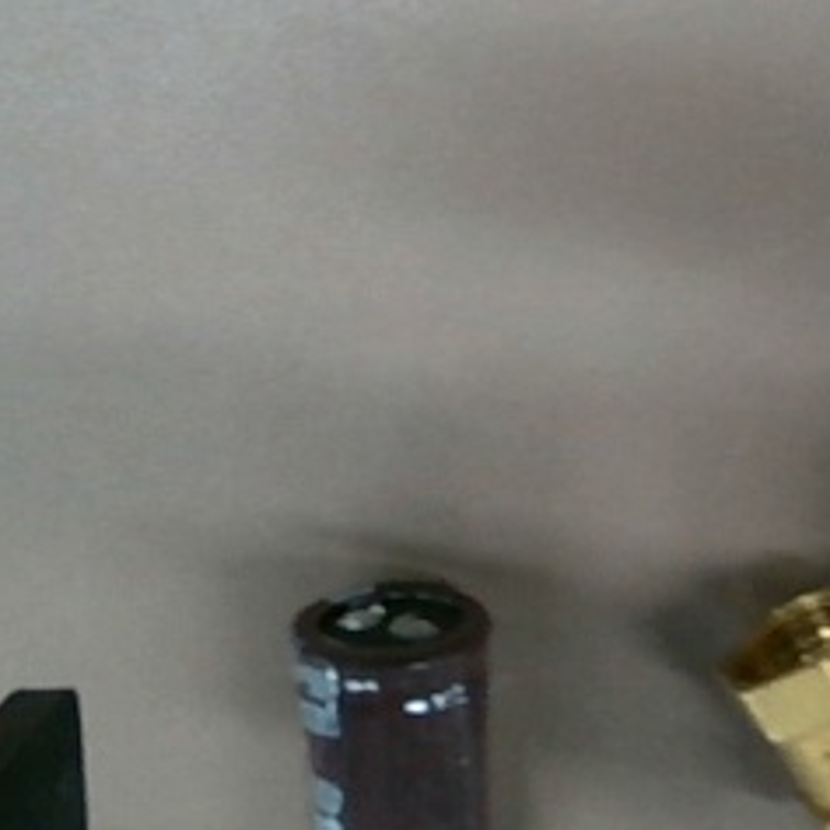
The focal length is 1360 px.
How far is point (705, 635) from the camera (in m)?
0.213
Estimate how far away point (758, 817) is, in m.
0.217
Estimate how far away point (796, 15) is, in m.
0.199
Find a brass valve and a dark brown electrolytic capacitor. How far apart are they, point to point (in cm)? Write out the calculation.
Brass valve: at (817, 677), depth: about 18.9 cm
Dark brown electrolytic capacitor: at (390, 660), depth: about 18.6 cm
Difference in the image plane: about 5.9 cm
Depth difference = 18.9 - 18.6 = 0.3 cm
Straight-line distance = sqrt(difference in the image plane^2 + depth difference^2) = sqrt(5.9^2 + 0.3^2) = 5.9 cm
